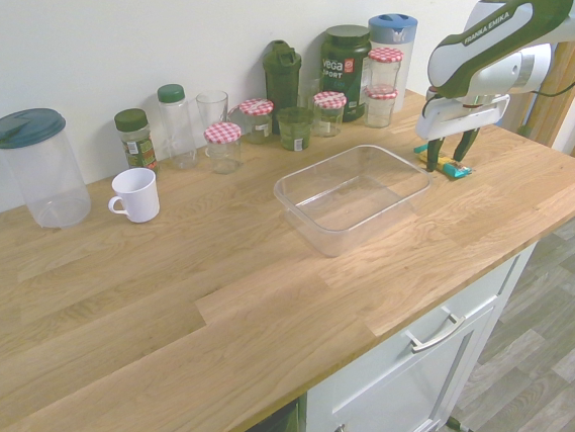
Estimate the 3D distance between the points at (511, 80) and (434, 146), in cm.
22.7
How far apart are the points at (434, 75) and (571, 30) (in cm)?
20.2
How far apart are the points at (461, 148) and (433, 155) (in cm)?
8.5
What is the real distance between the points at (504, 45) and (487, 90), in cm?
12.8
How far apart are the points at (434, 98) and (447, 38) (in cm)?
13.9
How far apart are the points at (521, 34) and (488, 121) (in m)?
0.37
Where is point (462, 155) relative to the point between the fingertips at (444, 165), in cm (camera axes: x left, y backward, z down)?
-3.4, 1.2, -2.2
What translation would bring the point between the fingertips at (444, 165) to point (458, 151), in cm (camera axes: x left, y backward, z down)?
-3.0, 0.4, -3.1
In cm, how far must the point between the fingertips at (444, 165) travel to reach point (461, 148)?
5.0
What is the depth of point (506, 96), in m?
0.78
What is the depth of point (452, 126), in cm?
78.7
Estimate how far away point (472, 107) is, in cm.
75.7
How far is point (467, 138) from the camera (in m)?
0.85
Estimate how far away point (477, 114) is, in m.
0.79
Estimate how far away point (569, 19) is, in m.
0.44
